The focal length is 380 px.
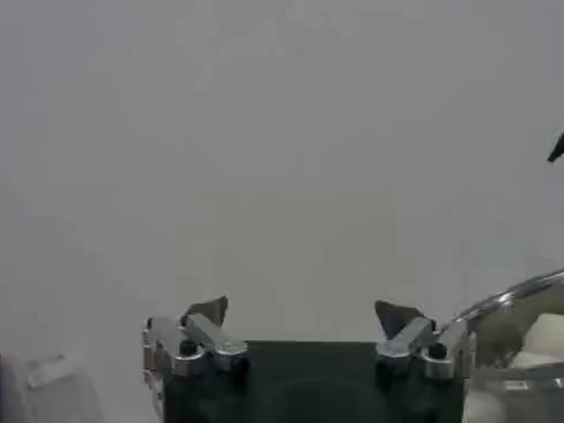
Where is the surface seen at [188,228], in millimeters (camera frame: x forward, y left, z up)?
(688, 168, -30)

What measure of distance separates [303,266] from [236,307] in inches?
5.56

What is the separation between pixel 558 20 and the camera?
71.9 centimetres

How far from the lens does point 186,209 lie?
0.69m

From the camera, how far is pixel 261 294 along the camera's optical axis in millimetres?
675

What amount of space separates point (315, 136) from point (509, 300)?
0.40 meters

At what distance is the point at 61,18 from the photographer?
0.71 metres

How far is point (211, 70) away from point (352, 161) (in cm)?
30.7

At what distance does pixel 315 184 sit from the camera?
68.3 centimetres

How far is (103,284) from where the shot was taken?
27.38 inches

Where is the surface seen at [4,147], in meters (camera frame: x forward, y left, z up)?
(0.713, 0.526, 0.121)

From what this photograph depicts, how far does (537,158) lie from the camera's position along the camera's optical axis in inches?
27.07

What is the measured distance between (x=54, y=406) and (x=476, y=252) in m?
0.80

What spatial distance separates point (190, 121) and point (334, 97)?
10.59 inches

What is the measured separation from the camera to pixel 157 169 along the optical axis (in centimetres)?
69.4

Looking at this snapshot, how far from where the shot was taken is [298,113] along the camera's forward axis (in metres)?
0.69

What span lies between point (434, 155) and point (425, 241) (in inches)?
6.32

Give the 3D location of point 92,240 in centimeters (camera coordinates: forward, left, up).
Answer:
(69.9, 35.0, -5.4)
